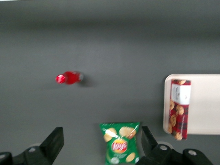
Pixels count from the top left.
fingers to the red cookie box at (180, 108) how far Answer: It's 42.6 cm.
